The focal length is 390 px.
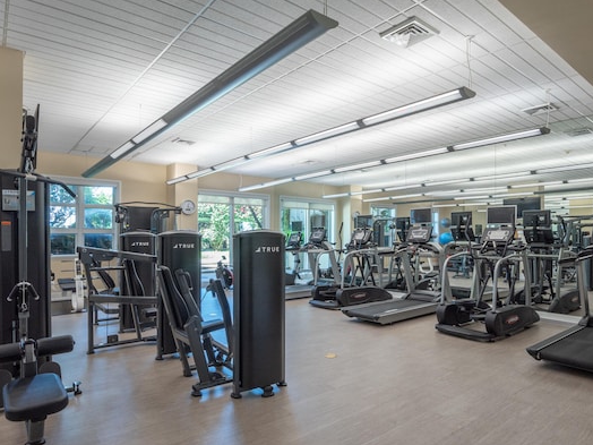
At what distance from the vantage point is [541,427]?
2679 millimetres

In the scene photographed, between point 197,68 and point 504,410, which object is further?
point 197,68

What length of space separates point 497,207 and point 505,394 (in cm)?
373

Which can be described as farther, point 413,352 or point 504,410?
point 413,352

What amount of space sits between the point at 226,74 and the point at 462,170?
9907mm

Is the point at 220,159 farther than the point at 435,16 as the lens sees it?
Yes

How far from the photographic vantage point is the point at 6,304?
3307 millimetres

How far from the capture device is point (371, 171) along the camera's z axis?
12036 mm

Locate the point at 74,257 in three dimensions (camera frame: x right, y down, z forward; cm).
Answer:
(-521, 82, 920)

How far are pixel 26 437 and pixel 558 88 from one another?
708cm

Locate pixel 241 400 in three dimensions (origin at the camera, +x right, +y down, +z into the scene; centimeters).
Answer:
(-45, 147, 321)

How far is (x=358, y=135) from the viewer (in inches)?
308

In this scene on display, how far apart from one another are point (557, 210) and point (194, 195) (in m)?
8.97

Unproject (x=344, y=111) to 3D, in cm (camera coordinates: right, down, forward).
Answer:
(82, -188, 649)

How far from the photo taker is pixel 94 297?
450 cm

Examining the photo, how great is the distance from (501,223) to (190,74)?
5.17m

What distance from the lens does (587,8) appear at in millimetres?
3056

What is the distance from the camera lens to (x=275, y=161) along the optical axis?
10.3 meters

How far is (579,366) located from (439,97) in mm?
3074

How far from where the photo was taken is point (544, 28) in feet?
11.1

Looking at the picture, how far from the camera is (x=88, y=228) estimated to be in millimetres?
9682

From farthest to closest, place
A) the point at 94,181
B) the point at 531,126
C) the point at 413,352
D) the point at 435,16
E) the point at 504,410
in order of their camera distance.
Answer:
1. the point at 94,181
2. the point at 531,126
3. the point at 413,352
4. the point at 435,16
5. the point at 504,410

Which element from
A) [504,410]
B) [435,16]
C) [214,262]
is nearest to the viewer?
[504,410]
